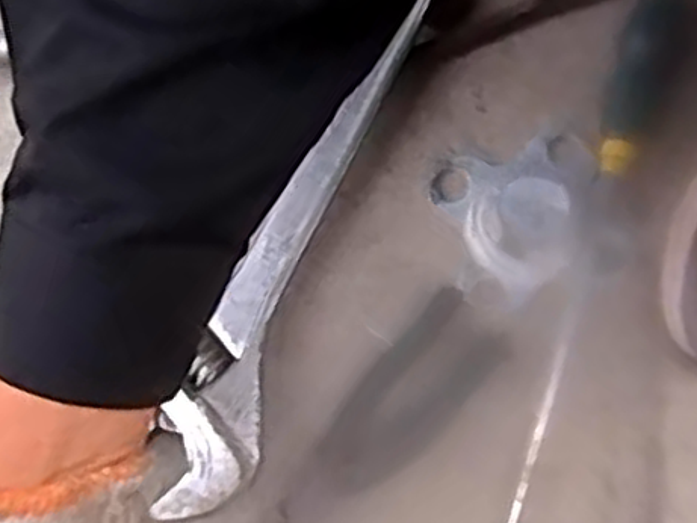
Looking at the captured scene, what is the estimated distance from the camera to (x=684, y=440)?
0.535 metres

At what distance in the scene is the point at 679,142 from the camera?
0.556 m

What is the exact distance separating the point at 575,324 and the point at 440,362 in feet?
0.254

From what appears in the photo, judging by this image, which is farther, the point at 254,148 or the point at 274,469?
the point at 274,469

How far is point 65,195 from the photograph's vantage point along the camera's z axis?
0.317 metres

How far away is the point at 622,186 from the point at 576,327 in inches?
3.38

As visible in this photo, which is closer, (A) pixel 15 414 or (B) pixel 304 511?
(A) pixel 15 414

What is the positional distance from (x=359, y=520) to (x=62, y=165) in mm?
282

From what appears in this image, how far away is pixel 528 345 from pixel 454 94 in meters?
0.160

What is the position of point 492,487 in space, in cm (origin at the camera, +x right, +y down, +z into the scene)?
(7.7, 11.9, 52.5)

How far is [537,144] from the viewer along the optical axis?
56.5 cm

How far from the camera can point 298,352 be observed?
557mm

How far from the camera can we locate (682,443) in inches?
21.07

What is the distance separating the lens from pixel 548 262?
53.8 centimetres

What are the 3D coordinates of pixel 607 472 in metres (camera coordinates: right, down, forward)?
(0.140, 0.113, 0.530)

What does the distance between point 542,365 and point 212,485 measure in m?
0.188

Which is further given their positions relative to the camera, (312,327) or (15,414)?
(312,327)

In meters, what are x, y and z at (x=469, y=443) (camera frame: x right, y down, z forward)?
(0.066, 0.097, 0.530)

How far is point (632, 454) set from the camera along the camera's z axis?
20.97 inches

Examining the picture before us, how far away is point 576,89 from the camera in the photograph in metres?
0.575

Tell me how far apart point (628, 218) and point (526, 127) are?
7.9 centimetres
